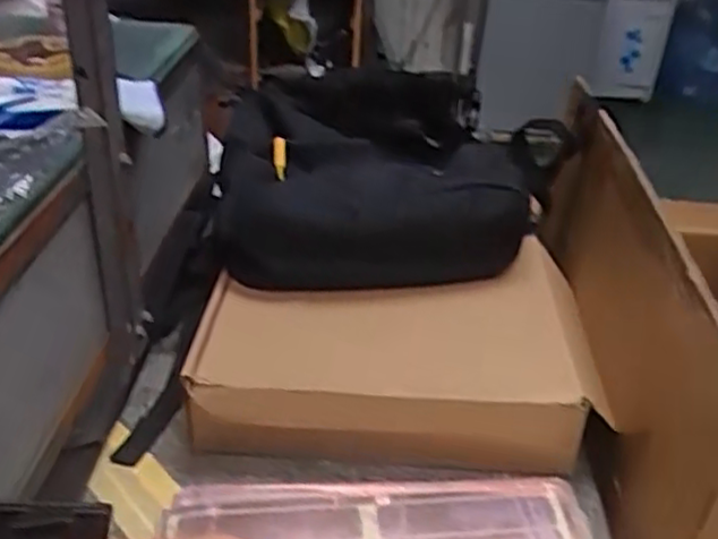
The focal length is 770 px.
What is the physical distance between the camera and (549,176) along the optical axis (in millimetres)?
843

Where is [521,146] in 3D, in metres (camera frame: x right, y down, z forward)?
(0.185, -0.140, 0.877)

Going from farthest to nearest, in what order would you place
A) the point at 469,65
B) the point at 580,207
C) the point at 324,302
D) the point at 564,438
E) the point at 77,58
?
the point at 469,65, the point at 580,207, the point at 324,302, the point at 564,438, the point at 77,58

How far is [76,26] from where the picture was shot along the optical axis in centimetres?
53.9

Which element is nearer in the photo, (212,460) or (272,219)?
(212,460)

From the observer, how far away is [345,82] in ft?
2.952

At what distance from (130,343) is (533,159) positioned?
0.479 metres

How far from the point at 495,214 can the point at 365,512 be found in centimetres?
30.9

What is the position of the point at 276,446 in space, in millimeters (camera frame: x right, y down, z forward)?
(-68, 147, 639)

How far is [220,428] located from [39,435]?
149mm

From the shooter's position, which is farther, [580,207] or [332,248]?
[580,207]

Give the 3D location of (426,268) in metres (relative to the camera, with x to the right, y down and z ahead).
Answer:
(0.066, -0.001, 0.756)

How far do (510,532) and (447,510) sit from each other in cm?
4.9

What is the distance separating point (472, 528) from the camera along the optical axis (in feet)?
1.921

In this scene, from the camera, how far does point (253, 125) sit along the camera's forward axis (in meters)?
0.888

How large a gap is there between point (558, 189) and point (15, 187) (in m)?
0.568

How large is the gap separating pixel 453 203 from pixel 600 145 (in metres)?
0.158

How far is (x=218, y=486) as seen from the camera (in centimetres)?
61.1

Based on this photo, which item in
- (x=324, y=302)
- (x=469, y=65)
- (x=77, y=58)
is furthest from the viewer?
(x=469, y=65)

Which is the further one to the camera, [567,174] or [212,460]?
[567,174]

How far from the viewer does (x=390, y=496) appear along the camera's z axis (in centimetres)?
60.9

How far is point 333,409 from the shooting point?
0.623 metres

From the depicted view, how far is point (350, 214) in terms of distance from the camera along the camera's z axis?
75.7 cm
